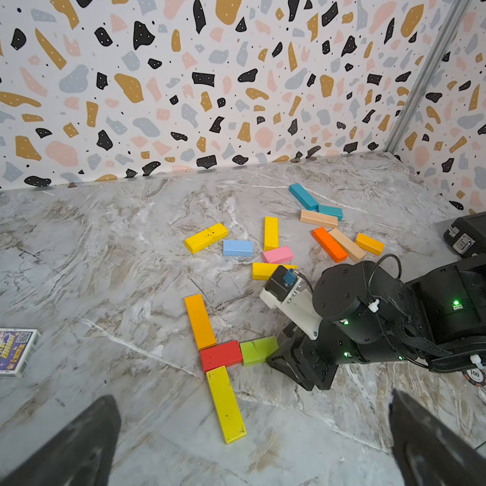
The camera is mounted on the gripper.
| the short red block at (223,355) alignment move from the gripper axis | left: 1.7 inches, then down: 8.9 inches |
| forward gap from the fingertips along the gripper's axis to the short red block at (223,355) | 9.4 inches |
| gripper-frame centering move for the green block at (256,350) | right: 0.2 inches, then down: 9.0 inches |
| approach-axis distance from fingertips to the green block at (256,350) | 9.9 inches |
